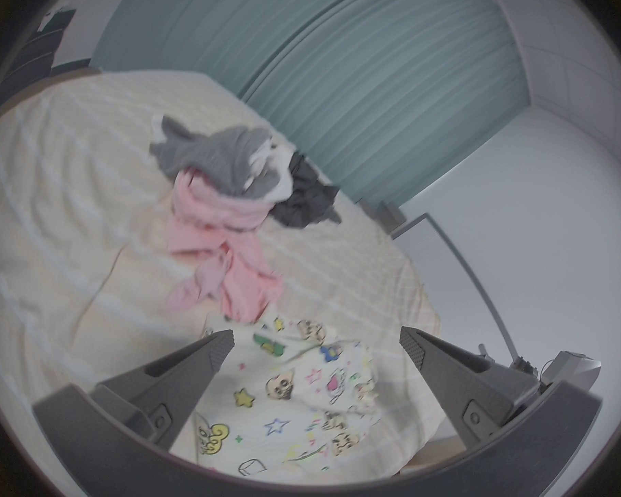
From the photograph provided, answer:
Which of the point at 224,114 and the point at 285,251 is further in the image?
the point at 224,114

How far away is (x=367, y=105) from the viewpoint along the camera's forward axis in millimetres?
1041

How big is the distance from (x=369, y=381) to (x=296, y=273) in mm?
258

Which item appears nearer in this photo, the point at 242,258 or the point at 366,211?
the point at 242,258

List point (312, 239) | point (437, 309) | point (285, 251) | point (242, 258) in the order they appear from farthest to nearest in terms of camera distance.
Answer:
1. point (437, 309)
2. point (312, 239)
3. point (285, 251)
4. point (242, 258)

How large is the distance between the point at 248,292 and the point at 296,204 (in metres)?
0.28

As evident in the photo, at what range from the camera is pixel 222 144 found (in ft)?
0.69

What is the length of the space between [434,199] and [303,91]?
59.13 inches

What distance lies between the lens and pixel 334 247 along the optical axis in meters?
0.60

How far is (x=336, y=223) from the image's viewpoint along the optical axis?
74.3 centimetres

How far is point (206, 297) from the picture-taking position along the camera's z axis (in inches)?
8.03

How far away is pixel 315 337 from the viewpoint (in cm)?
27.1

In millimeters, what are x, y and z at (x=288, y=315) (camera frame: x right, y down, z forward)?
(-39, 117, 297)

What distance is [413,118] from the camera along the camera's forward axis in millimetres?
1092

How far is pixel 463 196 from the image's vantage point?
4.094 feet

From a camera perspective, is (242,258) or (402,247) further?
(402,247)

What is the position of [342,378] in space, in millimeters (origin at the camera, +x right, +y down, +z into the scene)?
(50, 211, 245)

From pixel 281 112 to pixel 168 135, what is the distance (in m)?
1.07

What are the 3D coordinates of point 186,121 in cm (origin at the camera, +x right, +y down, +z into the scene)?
(-34.4, -34.6, 35.9)

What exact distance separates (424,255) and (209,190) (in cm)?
154.6

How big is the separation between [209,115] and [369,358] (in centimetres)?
83.1

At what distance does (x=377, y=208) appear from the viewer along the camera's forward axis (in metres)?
1.81

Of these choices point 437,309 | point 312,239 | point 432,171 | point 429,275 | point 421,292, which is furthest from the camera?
point 432,171
